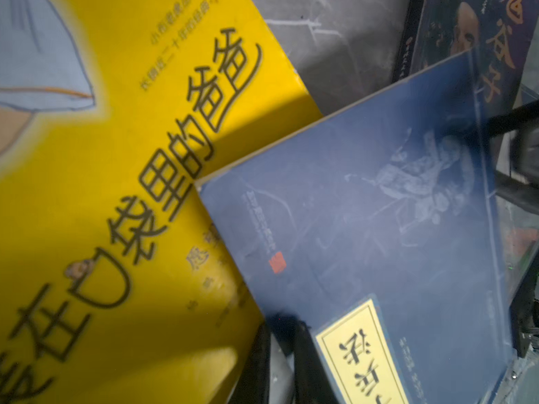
<question>vertically in the picture, does the navy book @ 353,215 go down or up to reach the yellow cartoon book @ 122,94?</question>
<answer>up</answer>
<question>in this photo, which way does the yellow cartoon book @ 122,94 have to slide to end up at the navy book @ 353,215: right or left?</question>
<answer>right</answer>
<question>So in this frame, is the yellow label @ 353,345 off to the left or the right of the gripper?</question>
<answer>right</answer>
